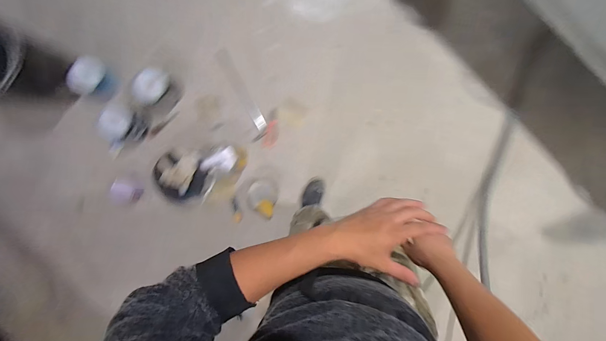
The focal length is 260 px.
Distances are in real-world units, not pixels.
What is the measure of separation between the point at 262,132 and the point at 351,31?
0.629 metres

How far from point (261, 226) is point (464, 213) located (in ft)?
3.305

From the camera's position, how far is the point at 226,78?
4.326ft

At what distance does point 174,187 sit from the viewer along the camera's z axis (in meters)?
1.200

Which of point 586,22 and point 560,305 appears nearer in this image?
point 586,22

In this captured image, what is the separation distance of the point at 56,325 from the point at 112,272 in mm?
305

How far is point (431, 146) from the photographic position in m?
1.262

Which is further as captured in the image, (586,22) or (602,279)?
(602,279)

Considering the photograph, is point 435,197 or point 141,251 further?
point 141,251

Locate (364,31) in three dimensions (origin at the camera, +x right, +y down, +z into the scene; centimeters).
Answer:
(27.8, -62.5, 118.8)

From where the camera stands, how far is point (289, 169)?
1350 millimetres

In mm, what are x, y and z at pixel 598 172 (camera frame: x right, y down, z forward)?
(1748, 11, 1556)

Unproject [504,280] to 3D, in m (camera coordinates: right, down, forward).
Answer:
(1.011, 0.553, 1.321)

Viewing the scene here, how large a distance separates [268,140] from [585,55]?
4.655 ft

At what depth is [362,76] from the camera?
4.138 feet

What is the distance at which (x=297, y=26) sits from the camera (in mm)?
1252

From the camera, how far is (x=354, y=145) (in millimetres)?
1329

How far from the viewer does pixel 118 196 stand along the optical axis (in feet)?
4.345

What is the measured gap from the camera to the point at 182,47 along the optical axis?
1334 mm

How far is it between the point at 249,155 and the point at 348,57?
2.213 ft

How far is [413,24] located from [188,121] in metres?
1.152
